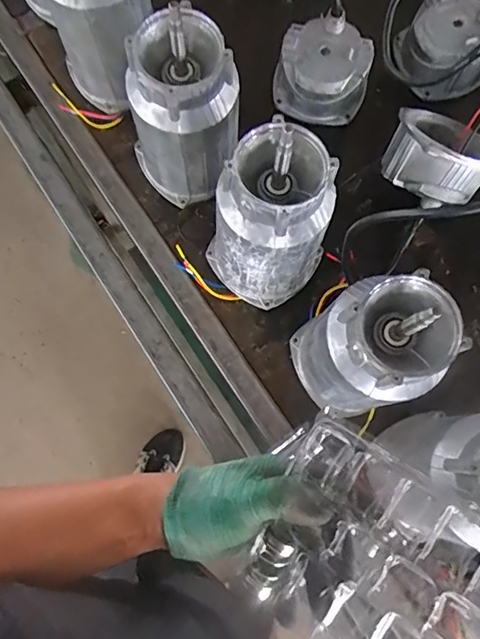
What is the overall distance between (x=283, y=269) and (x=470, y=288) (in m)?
0.28

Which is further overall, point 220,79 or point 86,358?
point 86,358

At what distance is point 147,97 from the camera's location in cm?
48.9

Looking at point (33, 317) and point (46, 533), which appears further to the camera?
point (33, 317)

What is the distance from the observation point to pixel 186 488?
13.50 inches

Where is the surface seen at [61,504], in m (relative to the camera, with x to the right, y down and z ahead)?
(-0.128, 0.134, 0.347)

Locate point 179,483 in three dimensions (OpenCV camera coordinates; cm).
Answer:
(-4.4, 11.8, 34.8)

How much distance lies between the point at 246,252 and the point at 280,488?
0.866 ft

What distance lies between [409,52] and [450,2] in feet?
0.26

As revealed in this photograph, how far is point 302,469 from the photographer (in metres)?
0.34

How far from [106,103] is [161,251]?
0.739 feet

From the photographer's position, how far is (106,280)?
0.64 meters

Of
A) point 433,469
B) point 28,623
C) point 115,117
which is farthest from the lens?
point 115,117

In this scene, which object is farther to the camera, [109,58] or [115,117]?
[115,117]

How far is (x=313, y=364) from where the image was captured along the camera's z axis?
20.98 inches

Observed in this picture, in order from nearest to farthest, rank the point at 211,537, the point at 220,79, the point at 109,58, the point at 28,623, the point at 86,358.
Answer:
the point at 28,623 → the point at 211,537 → the point at 220,79 → the point at 109,58 → the point at 86,358

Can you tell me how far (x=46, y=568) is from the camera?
1.119 feet

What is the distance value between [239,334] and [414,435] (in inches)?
9.77

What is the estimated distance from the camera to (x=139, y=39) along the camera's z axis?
1.544 ft

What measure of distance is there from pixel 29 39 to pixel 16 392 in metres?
1.11

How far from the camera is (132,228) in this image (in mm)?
658

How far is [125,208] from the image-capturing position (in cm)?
66.9

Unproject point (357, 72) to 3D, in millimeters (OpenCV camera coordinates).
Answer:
(154, -327, 635)
